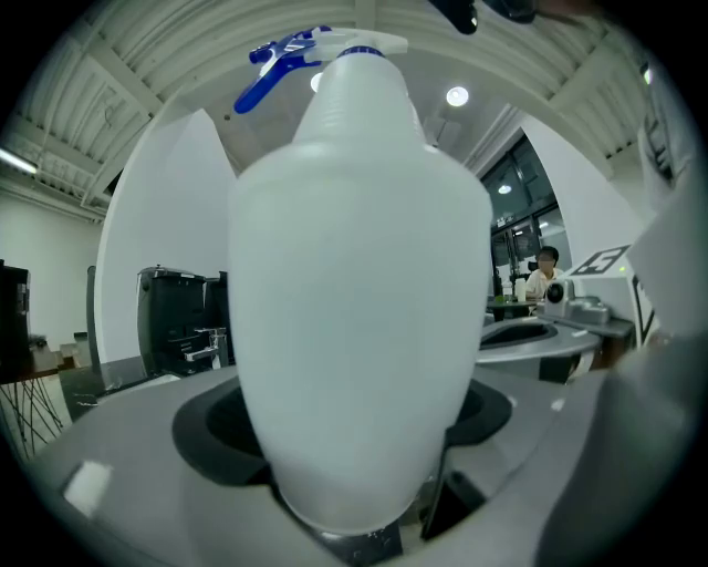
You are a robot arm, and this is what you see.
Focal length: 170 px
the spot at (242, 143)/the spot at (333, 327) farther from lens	spot at (242, 143)
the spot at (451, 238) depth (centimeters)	5
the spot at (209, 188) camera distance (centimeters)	168
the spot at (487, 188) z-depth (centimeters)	399
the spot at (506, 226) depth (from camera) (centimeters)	338
